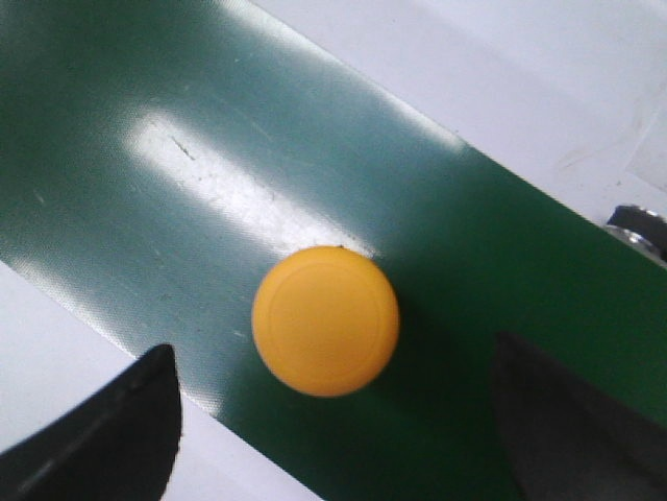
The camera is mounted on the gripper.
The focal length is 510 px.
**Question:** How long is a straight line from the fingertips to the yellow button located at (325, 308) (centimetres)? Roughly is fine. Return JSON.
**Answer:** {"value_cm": 3}

